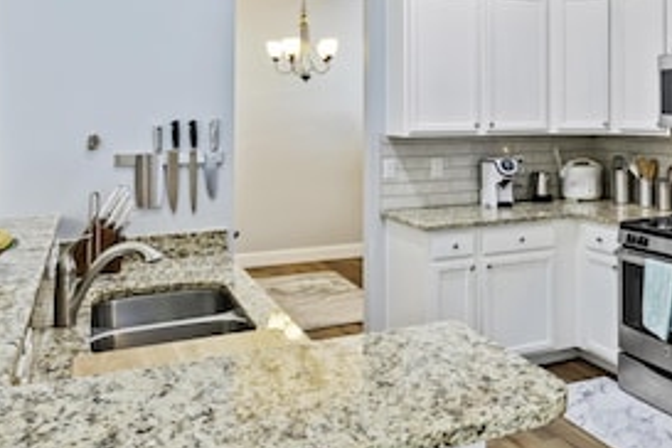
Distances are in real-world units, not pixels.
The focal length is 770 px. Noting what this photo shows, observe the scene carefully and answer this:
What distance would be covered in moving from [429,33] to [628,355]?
2.02 metres

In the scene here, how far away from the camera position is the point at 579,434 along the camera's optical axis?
3477mm

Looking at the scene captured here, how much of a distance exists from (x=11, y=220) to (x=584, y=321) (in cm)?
287

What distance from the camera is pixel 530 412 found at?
3.35 ft

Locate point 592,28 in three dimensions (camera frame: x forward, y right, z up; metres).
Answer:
(4.28, 1.51, 1.15)

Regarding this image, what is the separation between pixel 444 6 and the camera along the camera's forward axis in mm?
4165

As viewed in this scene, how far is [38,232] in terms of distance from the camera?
264 centimetres

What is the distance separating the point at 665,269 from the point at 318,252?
4992mm

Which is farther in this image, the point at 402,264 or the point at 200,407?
the point at 402,264

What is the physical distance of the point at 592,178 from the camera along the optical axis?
4.63 m

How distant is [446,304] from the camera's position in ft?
13.4

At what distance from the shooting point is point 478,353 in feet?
4.00

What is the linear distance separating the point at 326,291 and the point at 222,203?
341 cm

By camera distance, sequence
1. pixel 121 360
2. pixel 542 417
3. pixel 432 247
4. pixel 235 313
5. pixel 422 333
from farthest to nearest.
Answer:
pixel 432 247, pixel 235 313, pixel 121 360, pixel 422 333, pixel 542 417

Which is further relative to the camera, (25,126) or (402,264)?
(402,264)

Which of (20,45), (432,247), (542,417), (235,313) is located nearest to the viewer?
(542,417)

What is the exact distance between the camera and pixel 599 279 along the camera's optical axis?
13.4ft

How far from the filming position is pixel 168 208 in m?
3.31

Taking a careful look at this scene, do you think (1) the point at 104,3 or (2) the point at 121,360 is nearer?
(2) the point at 121,360

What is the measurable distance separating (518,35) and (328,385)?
11.9ft

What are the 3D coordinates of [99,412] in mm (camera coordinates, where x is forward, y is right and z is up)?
(1062, -277, -224)

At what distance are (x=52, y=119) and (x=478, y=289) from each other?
87.2 inches

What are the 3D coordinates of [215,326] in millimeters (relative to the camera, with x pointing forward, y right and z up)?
(2571, -350, -304)
